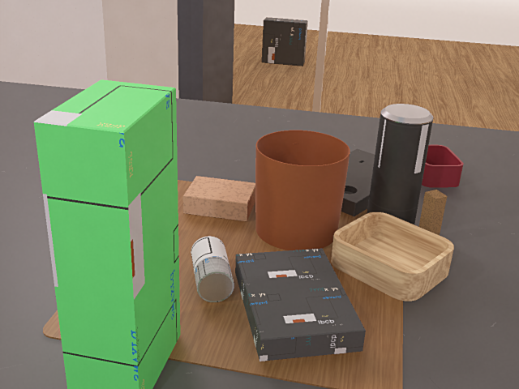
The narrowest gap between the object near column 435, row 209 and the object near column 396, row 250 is 2.0 cm.
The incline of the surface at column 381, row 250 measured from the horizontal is 0 deg.
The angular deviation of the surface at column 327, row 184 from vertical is 2 deg.
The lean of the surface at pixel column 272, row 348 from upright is 0 deg.
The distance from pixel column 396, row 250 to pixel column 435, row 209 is 5.8 cm.
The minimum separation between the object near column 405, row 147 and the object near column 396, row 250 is 0.6 cm.
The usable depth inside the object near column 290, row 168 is 9.4 cm.
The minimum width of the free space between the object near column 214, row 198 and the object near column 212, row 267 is 8.9 cm.
